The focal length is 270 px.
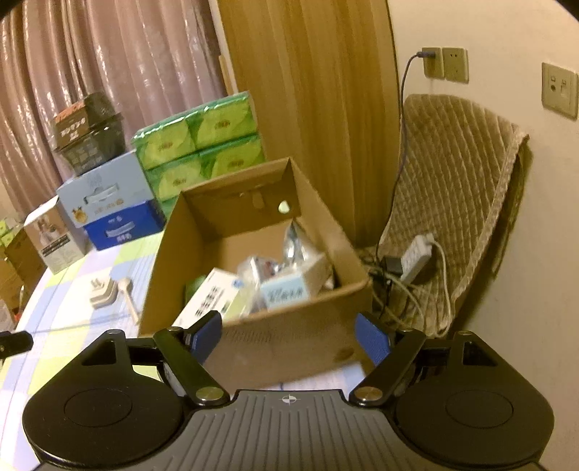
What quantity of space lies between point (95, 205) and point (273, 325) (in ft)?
1.961

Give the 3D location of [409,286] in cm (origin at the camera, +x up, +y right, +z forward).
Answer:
(-10.6, 35.4, 73.8)

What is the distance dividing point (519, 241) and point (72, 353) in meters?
0.958

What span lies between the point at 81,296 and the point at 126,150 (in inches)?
14.14

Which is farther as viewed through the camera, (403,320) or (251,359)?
(403,320)

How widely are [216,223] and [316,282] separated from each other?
32.7 cm

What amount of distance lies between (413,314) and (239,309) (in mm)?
566

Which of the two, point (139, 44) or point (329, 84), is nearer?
point (329, 84)

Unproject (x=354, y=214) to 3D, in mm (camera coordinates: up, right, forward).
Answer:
(130, 239, 963)

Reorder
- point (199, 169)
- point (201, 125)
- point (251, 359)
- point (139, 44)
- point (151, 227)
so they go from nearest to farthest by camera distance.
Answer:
point (251, 359) → point (201, 125) → point (199, 169) → point (151, 227) → point (139, 44)

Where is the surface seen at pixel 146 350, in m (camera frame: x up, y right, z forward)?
(-0.033, -0.047, 0.077)

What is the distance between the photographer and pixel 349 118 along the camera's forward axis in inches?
29.35

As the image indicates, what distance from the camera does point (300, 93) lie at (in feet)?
2.204

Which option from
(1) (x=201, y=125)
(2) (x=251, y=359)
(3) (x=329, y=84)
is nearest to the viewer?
(2) (x=251, y=359)

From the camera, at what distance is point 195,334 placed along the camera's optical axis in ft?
0.317

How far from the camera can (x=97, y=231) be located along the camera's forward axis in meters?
0.586

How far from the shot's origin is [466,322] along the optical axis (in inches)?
28.29

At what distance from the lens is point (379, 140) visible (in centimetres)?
81.1

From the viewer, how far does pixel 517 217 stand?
442 mm

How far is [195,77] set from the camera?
3.887ft

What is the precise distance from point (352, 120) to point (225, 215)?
52.2 cm

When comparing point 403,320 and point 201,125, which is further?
point 403,320

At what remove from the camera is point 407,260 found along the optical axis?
2.349ft
